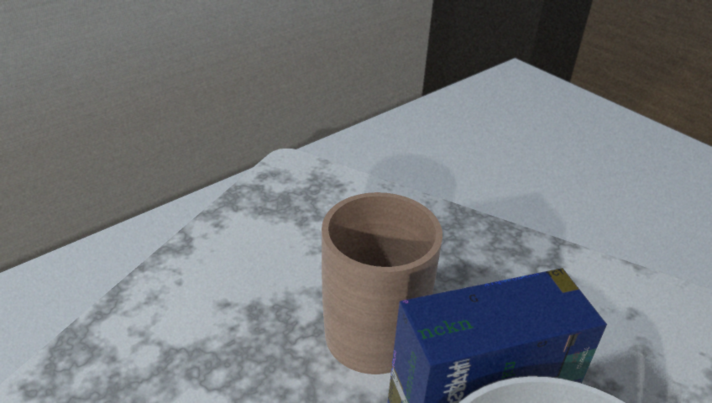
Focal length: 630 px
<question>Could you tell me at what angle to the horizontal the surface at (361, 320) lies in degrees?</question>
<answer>~89 degrees</answer>
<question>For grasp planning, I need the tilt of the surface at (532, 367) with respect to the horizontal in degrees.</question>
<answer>~90 degrees</answer>
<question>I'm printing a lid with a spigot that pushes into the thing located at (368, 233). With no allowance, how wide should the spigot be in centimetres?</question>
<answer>~4.6 cm</answer>
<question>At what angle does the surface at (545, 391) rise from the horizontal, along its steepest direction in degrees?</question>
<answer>~90 degrees</answer>
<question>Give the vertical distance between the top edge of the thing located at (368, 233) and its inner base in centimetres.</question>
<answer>~6.0 cm</answer>
